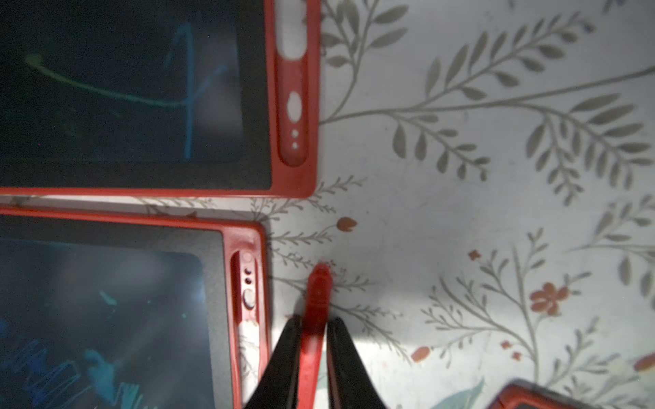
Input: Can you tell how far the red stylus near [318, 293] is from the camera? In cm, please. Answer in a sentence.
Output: The estimated depth of the red stylus near [318, 293] from the camera is 9 centimetres.
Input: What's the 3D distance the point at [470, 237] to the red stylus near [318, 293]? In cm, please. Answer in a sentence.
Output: The straight-line distance between the point at [470, 237] and the red stylus near [318, 293] is 6 centimetres.
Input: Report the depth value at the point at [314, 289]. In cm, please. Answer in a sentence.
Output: Looking through the camera, the point at [314, 289] is about 9 centimetres away.
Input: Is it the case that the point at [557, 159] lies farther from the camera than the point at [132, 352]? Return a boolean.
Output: False
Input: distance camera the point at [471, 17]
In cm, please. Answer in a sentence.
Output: The distance from the camera to the point at [471, 17] comes out to 7 centimetres.
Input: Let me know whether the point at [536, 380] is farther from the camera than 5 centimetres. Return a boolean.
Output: True
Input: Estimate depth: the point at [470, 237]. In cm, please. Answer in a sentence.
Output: The camera sees the point at [470, 237] at a depth of 8 centimetres.
